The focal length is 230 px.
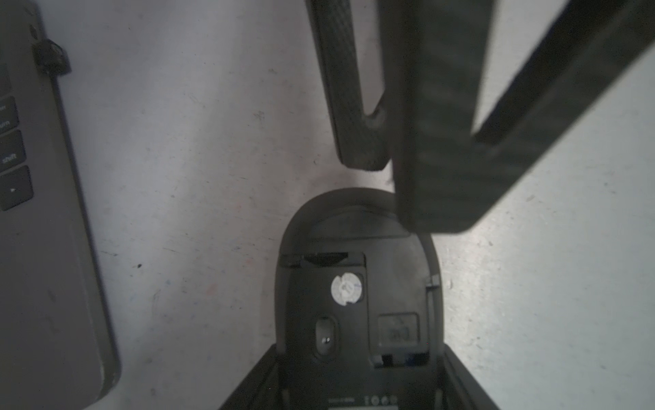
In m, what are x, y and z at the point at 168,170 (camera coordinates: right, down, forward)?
(-0.083, -0.018, 0.114)

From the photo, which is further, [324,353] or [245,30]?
[245,30]

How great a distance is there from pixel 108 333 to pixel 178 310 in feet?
0.112

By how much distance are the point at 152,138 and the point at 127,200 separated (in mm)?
32

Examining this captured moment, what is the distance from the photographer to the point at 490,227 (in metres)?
0.104

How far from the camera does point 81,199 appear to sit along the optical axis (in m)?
0.114

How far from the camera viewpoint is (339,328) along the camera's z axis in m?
0.085

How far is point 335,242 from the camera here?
0.087m

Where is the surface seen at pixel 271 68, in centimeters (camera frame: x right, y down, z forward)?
(-3.2, -6.7, 11.6)

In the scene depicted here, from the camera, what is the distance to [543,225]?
10.3cm

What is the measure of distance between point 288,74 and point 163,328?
129 millimetres

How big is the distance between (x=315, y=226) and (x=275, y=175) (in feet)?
0.123

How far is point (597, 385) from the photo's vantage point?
9.5cm

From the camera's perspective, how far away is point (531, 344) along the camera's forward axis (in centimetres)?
9.8

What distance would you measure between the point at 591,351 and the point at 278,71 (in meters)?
0.184

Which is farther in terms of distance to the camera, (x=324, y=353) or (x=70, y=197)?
(x=70, y=197)

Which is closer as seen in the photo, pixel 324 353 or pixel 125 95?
pixel 324 353

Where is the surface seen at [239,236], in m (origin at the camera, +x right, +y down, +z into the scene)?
(-0.045, 0.012, 0.109)

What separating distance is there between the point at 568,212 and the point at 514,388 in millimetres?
76

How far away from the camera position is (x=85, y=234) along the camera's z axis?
0.110 m

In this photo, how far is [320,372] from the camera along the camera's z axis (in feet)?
0.272
